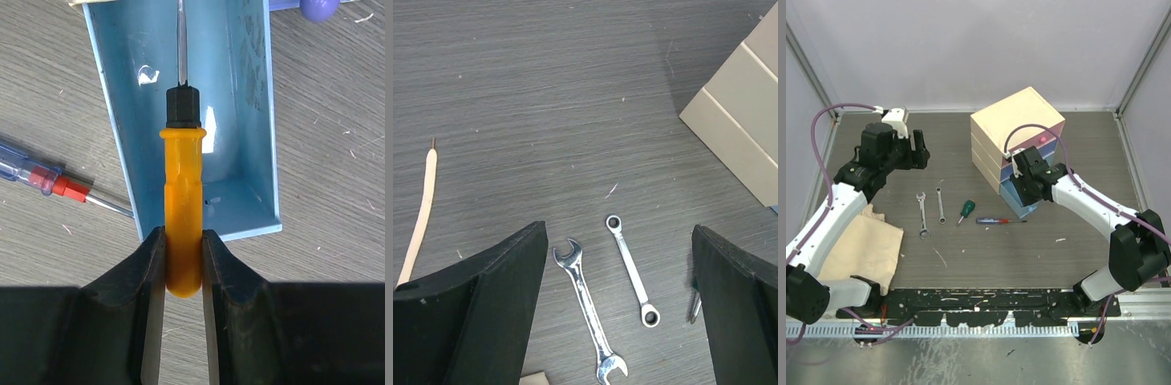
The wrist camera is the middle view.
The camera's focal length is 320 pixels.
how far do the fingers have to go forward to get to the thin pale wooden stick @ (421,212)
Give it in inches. 4.7 in
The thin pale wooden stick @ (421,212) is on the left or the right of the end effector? Left
